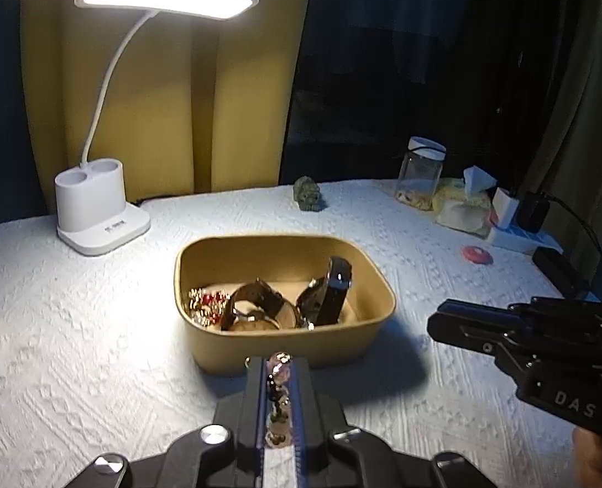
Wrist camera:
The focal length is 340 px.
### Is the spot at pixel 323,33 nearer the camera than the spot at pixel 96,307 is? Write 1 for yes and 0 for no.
0

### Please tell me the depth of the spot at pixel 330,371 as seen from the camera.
25.4 centimetres

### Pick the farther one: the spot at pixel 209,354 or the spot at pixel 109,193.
the spot at pixel 109,193

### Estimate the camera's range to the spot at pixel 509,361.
13.2 centimetres

